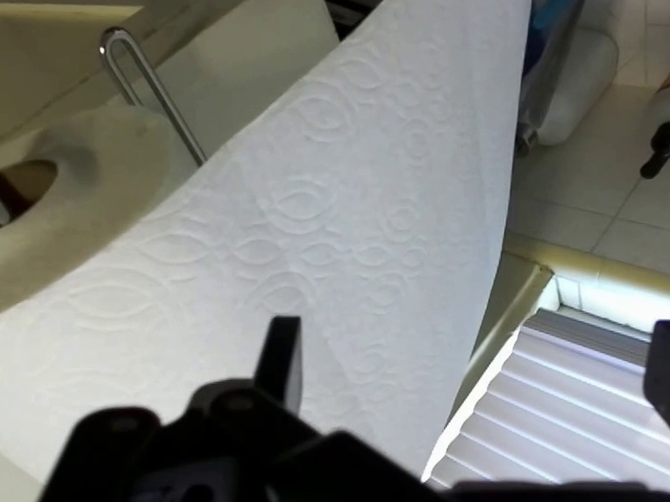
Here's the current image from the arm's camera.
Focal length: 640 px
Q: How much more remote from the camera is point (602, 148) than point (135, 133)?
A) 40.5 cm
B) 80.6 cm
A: A
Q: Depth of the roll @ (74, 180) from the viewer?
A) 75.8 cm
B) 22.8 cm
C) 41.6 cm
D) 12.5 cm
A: B
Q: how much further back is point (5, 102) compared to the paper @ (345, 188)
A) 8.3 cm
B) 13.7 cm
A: B
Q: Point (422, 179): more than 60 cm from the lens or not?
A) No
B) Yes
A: A
